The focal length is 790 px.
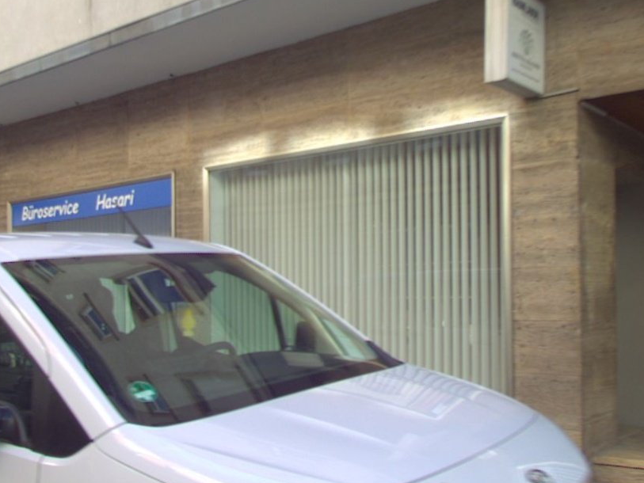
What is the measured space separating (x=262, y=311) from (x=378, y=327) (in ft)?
2.09

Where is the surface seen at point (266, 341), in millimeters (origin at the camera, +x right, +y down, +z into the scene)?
(-208, 358, 2857)

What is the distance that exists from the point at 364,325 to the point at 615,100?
3.34 m

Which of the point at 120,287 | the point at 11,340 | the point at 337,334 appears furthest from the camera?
the point at 11,340

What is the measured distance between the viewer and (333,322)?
3.20m

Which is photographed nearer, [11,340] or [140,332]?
[140,332]

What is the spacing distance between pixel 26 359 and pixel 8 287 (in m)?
1.42

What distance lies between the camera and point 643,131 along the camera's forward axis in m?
6.94

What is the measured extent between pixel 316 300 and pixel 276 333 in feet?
1.97

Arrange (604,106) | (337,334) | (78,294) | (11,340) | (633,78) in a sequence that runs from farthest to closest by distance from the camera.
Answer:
(604,106), (633,78), (11,340), (337,334), (78,294)

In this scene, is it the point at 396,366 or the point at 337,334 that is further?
the point at 337,334

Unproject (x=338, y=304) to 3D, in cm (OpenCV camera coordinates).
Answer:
(7, 28, 352)

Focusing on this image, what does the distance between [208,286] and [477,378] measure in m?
1.04

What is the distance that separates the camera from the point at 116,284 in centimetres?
260

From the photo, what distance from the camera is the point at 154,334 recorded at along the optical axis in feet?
8.15

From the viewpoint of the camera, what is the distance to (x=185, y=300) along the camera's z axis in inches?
113

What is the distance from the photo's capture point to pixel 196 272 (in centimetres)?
303

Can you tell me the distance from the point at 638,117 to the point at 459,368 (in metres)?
3.92

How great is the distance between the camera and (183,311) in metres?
2.99

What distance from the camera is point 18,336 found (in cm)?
350

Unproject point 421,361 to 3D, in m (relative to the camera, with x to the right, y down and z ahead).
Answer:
(0.38, 0.46, 3.12)

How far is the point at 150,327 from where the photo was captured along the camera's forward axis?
2512 millimetres

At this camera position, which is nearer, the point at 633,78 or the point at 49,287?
the point at 49,287
